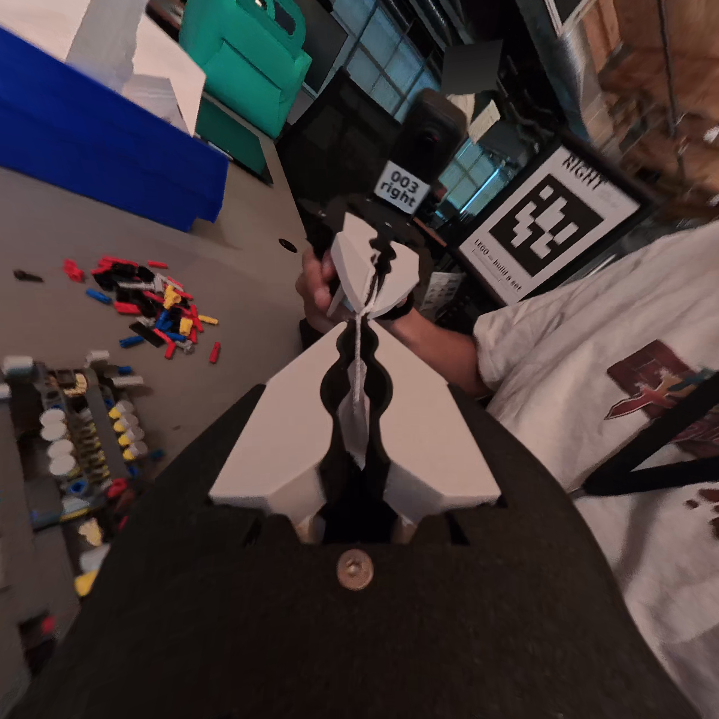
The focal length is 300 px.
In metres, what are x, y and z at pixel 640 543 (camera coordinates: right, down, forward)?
(0.223, 0.146, 0.239)

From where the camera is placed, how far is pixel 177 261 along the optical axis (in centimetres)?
31.0

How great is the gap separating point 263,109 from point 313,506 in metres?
1.284

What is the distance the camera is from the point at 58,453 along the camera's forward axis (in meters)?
0.124

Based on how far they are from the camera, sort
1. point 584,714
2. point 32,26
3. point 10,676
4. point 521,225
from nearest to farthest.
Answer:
point 584,714
point 10,676
point 32,26
point 521,225

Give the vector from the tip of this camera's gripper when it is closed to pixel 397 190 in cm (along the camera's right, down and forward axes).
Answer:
(3.2, -12.7, 10.0)

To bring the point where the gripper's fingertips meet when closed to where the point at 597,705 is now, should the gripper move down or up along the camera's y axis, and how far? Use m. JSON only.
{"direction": "down", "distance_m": 0.057}

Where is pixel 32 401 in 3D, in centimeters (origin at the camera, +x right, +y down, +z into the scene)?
(-15.9, 2.0, 14.7)

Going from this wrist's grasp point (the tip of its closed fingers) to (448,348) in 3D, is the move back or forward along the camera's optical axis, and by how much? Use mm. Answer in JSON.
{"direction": "forward", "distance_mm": 286}

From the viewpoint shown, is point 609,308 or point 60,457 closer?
point 60,457

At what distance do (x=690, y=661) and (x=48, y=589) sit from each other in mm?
371

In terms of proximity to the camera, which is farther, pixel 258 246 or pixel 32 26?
pixel 258 246

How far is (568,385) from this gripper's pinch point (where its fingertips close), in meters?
0.290

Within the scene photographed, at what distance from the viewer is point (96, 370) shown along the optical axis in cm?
17.9

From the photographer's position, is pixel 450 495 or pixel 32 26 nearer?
pixel 450 495

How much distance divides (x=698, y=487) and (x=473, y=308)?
196.3 centimetres

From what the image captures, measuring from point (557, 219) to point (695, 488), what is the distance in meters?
0.557

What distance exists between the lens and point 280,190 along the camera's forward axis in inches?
28.05

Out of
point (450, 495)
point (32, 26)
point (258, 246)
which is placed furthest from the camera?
point (258, 246)

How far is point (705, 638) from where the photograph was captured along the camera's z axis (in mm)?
200

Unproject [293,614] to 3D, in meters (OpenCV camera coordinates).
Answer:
(-0.010, 0.038, 0.045)

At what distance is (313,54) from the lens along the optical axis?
194.10 inches

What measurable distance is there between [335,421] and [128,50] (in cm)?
32.7

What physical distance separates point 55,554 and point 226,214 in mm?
449

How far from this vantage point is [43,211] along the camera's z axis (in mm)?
246

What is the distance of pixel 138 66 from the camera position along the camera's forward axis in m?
0.336

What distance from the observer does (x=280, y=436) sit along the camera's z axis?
0.259 feet
